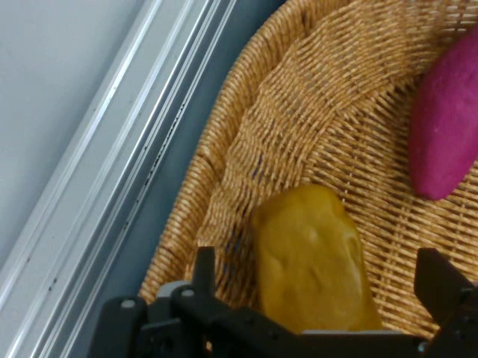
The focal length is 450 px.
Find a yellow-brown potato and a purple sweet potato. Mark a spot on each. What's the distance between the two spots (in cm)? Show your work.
Yellow-brown potato: pixel (310, 224), depth ≈ 21.6 cm
Purple sweet potato: pixel (448, 127), depth ≈ 23.6 cm
Difference across the image ≈ 8.9 cm
Depth difference = 23.6 - 21.6 = 2.0 cm
Straight-line distance = √(difference across the image² + depth difference²) = √(8.9² + 2.0²) = 9.1 cm
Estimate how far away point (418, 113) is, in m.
0.247
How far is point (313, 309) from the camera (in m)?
0.205
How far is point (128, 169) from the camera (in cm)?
36.8
